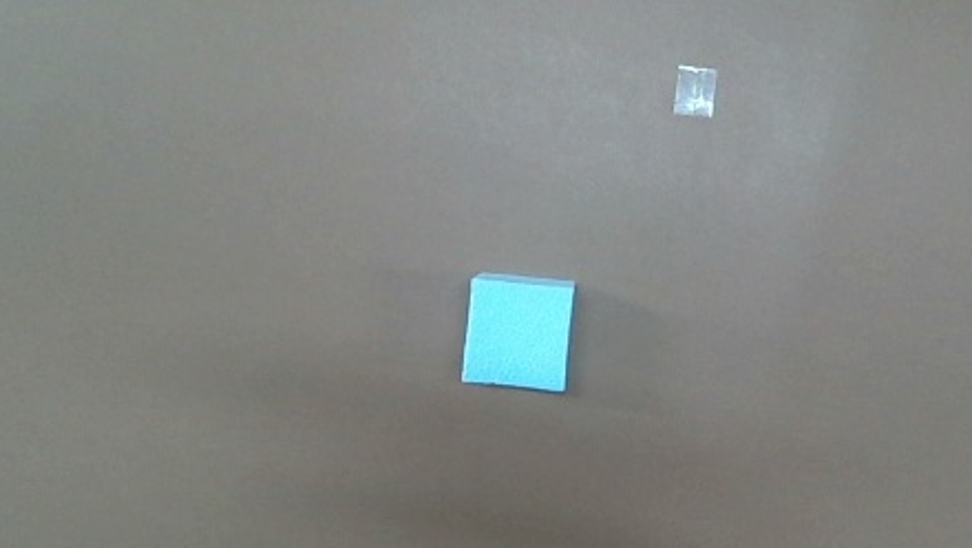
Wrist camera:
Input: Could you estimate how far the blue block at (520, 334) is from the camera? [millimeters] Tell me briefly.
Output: The distance from the camera to the blue block at (520, 334) is 495 millimeters.
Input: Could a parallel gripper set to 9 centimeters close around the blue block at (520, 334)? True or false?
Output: true
